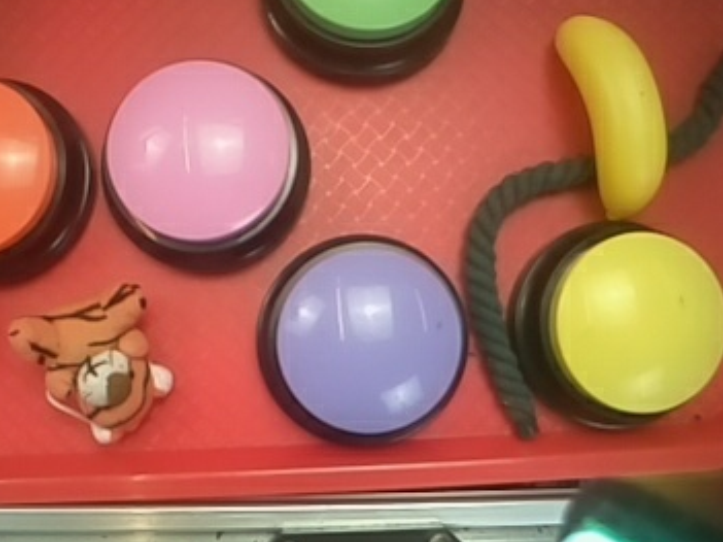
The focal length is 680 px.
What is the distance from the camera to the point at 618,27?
0.290 metres

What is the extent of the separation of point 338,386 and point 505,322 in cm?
8.1

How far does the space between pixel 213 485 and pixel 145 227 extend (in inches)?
4.19

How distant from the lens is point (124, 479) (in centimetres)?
25.9

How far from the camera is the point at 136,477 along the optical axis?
26.0 centimetres

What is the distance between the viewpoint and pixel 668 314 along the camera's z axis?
0.266 meters

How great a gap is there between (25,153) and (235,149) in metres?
0.082

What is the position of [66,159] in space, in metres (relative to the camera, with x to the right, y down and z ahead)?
(-0.117, -0.045, 0.267)

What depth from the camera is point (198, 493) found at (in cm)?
26.4

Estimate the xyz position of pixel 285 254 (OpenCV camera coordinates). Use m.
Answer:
(-0.032, -0.007, 0.291)

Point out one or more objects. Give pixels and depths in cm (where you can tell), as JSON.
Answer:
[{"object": "yellow button", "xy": [639, 324], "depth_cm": 26.5}, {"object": "pink button", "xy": [207, 153], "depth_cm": 26.3}, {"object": "banana", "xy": [612, 114], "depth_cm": 27.5}, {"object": "purple button", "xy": [365, 336], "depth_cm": 25.9}, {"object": "dark green rope", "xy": [480, 268]}, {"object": "small plush tiger", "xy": [97, 365], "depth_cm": 25.5}]

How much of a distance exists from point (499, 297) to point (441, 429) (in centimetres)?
6.1

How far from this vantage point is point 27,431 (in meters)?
0.269

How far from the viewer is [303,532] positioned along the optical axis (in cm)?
26.1

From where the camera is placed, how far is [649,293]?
0.266 m
